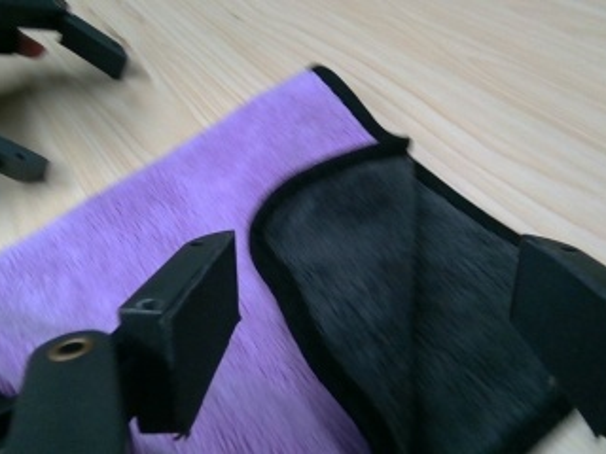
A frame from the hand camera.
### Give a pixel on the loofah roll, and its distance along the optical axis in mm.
not in the image

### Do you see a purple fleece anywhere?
yes

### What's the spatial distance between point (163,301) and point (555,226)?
approx. 173 mm

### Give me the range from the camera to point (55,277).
approx. 190 mm

